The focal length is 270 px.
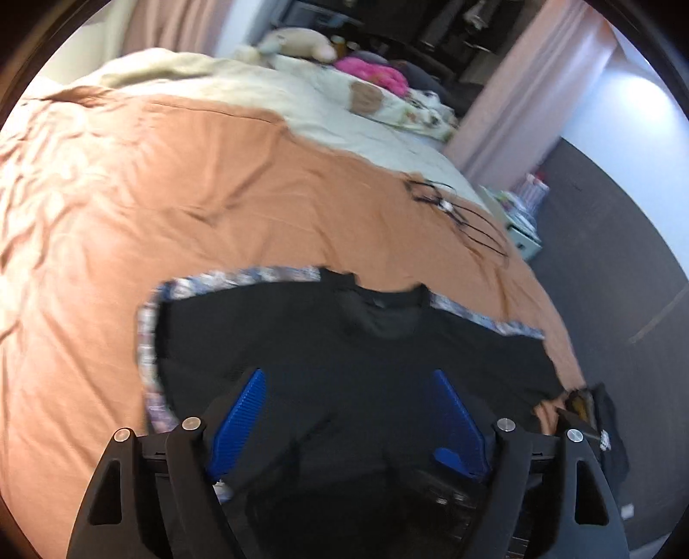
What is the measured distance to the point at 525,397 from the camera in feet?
1.235

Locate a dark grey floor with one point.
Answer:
(612, 267)

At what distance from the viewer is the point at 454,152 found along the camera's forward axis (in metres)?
1.177

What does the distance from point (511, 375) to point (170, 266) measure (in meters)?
0.553

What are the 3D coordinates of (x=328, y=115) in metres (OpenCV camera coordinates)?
(-0.063, -0.648, 0.780)

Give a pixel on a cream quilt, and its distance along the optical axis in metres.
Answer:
[241,86], 0.488 metres

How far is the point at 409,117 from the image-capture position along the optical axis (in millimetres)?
1129

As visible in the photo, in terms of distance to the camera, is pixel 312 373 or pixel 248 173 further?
pixel 248 173

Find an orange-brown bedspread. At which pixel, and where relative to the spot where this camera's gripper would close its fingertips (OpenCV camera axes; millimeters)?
(142, 197), offset (-298, -181, 151)

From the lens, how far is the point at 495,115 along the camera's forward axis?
954 mm

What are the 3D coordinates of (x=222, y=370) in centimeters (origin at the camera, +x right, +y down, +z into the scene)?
(-11.7, 6.8, 22.4)

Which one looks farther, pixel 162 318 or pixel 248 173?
pixel 248 173

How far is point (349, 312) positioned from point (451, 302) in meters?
0.206

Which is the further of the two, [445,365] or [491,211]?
[491,211]

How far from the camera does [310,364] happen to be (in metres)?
0.267

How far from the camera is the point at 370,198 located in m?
0.511

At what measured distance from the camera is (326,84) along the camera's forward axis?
91.7 cm

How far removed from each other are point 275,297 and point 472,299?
363 mm

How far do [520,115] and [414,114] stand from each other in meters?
0.626

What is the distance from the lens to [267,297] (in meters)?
0.292
